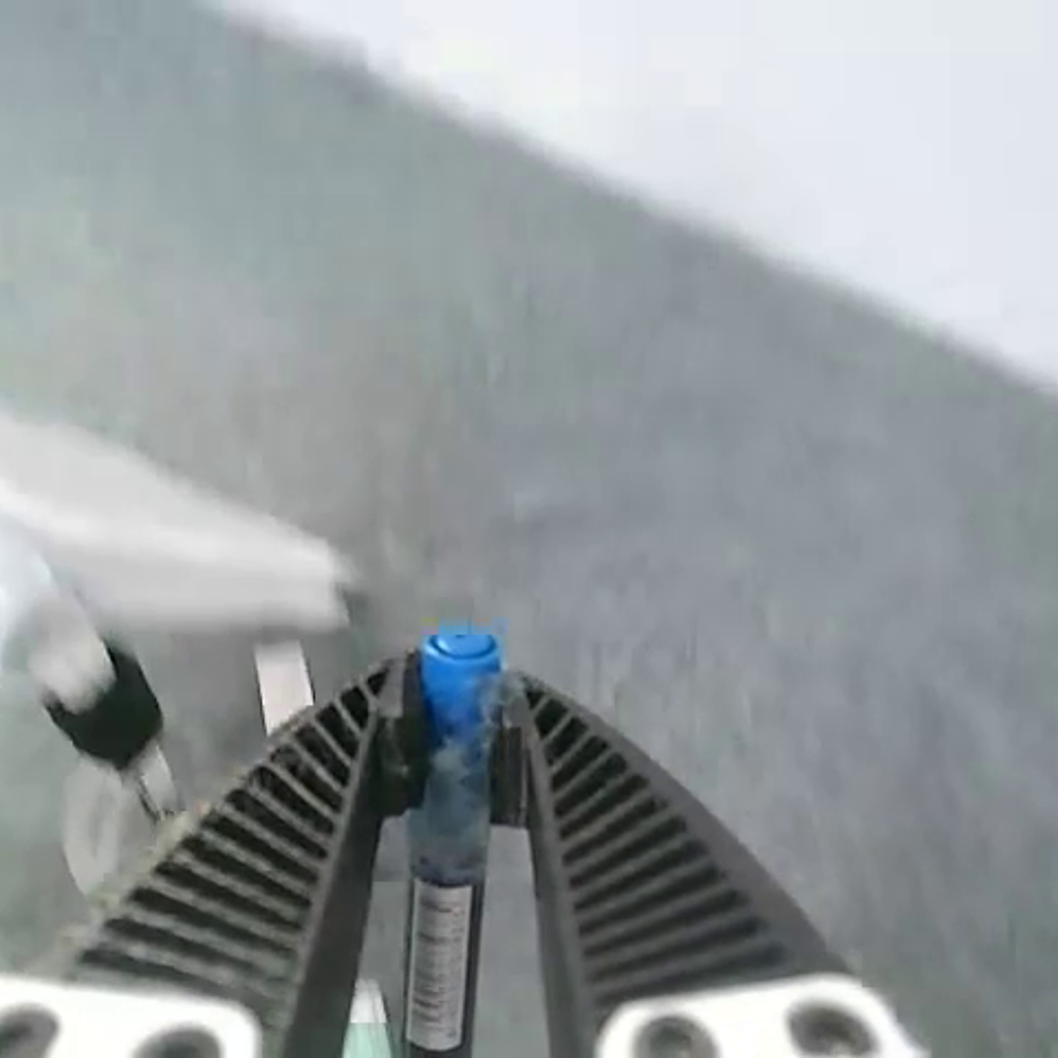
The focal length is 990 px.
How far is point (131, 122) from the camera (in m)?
0.52
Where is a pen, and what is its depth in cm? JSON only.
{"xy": [439, 951], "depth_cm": 13.4}
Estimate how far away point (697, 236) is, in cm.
48.4
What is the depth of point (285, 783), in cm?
10.5
